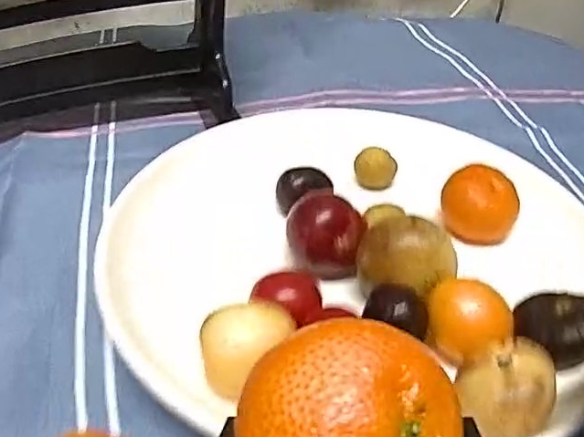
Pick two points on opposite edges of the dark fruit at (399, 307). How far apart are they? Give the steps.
Physical size ≈ 2.6 cm
Edges: (368, 295), (427, 319)
Size in pixels = √((427 − 368)² + (319 − 295)²) = 64 px
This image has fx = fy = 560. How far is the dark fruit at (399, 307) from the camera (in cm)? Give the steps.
Distance = focal length × physical size / size in pixels = 560 × 2.6 / 64 = 22.8 cm
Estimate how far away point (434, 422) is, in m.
0.098
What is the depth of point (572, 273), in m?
0.285
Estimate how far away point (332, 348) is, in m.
0.102
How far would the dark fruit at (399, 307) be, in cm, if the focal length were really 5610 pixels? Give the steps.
Distance = focal length × physical size / size in pixels = 5610 × 2.6 / 64 = 227.9 cm
